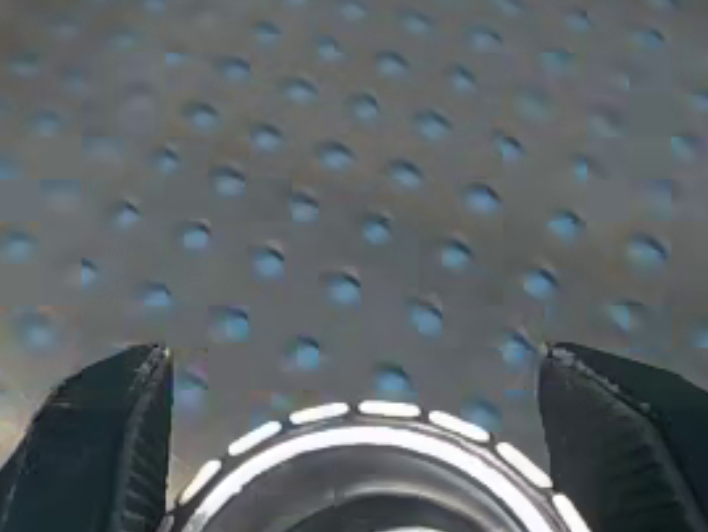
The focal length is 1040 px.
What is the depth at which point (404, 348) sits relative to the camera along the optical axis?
0.615 ft

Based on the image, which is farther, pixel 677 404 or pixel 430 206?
pixel 430 206

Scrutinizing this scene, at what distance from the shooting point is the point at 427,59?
236 mm

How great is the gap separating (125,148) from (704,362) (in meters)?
0.119

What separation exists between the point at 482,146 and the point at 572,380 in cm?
12.9

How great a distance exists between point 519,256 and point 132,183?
7.8 centimetres

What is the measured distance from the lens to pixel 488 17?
245 millimetres

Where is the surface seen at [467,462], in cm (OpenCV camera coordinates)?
(0.8, 1.5, 8.1)

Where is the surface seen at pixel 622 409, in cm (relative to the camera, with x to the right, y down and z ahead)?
(2.1, 1.1, 8.5)

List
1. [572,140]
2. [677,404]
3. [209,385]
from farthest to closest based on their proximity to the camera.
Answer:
[572,140]
[209,385]
[677,404]

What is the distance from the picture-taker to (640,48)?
239 mm

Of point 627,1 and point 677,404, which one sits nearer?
point 677,404

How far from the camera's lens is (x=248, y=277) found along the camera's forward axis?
0.642 feet

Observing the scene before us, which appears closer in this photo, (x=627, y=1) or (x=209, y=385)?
(x=209, y=385)

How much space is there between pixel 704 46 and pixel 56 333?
154 mm

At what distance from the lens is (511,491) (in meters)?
0.080

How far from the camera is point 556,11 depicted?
0.246 metres

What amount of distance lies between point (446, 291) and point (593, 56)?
0.075 metres

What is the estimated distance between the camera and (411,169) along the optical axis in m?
0.214

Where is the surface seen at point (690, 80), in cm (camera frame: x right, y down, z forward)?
(7.1, -4.0, 23.2)

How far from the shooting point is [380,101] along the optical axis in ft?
0.744

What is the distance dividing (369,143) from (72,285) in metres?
0.068

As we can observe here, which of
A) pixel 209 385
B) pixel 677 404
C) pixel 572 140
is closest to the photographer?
pixel 677 404
